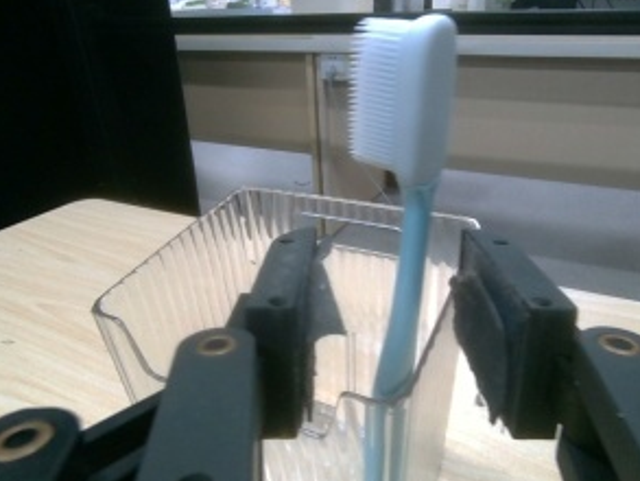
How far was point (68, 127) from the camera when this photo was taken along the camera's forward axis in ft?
4.191

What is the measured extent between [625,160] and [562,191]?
88.6cm

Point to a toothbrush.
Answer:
(405, 136)

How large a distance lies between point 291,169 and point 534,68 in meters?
1.396

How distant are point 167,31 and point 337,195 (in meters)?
0.742

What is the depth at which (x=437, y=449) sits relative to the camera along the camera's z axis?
182 millimetres

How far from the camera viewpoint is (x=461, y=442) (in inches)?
8.73

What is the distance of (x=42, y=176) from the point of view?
125.4 cm

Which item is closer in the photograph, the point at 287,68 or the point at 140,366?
the point at 140,366

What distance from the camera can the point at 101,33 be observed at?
1.206 metres

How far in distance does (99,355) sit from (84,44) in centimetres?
113.1

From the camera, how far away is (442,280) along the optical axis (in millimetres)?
184

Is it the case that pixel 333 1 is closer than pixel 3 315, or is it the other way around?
pixel 3 315

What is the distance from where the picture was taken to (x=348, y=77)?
1.410 metres

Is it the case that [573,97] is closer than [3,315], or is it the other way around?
[3,315]

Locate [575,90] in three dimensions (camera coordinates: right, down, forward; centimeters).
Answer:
(64.0, -37.4, 114.5)

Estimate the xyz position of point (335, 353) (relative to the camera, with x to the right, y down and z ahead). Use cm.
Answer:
(0.8, 5.5, 23.2)

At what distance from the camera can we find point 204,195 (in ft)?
7.132
